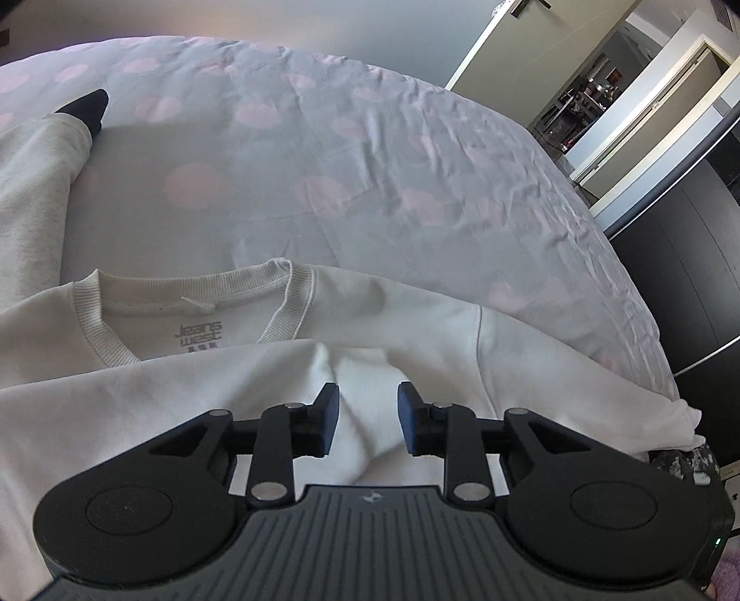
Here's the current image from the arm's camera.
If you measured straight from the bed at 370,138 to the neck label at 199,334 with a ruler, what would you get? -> approximately 0.42 meters
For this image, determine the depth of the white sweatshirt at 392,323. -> approximately 0.35 meters
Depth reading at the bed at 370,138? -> approximately 0.52 meters
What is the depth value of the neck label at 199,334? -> approximately 0.26 meters
